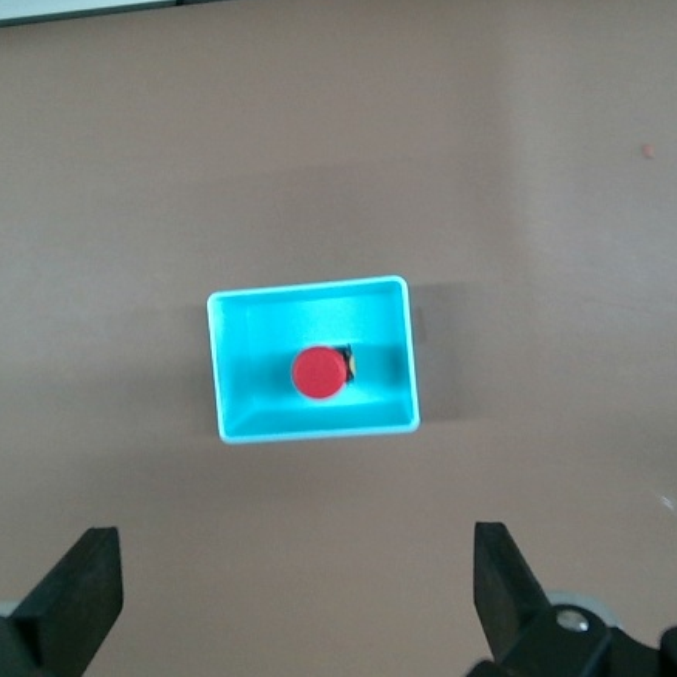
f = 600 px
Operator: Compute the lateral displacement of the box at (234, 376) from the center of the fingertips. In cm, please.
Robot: Measured left/right from the fingertips, the box sits 7.0 centimetres to the left.
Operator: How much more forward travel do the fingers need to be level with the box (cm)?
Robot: The approach depth from the fingertips to the box is about 29.4 centimetres.
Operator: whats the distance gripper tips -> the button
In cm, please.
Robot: Straight-line range from the fingertips to the button: 25.0 centimetres.
